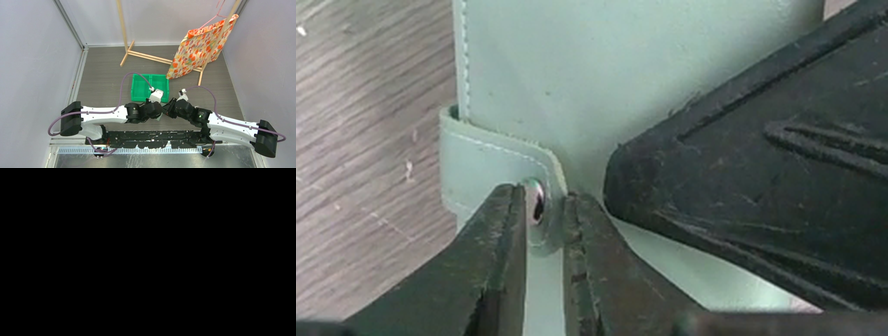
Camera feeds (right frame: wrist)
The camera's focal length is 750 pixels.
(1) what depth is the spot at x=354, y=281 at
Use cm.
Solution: 24
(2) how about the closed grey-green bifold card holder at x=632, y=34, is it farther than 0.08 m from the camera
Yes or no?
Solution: Yes.
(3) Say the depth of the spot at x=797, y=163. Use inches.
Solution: 5
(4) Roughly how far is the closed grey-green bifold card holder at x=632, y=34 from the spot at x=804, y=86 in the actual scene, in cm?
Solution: 3
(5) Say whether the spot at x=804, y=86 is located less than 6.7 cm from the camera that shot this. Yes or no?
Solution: No.
